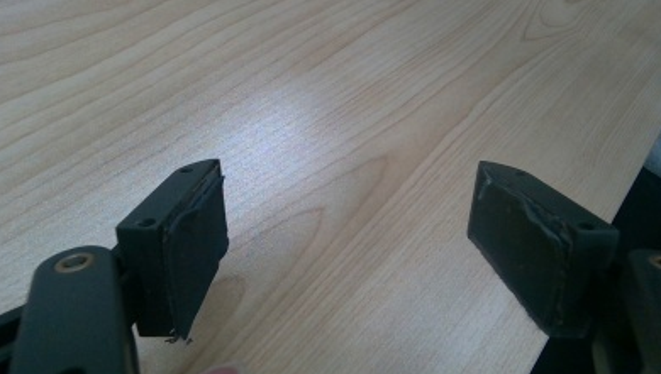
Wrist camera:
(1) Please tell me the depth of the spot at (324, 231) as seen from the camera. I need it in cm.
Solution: 14.2 cm
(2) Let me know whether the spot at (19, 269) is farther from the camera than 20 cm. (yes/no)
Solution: no
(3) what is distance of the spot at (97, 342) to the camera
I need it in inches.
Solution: 2.0 in
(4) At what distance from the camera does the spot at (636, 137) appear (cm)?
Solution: 22.1 cm
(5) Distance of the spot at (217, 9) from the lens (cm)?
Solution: 16.9 cm
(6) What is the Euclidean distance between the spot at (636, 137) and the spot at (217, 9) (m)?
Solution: 0.247 m
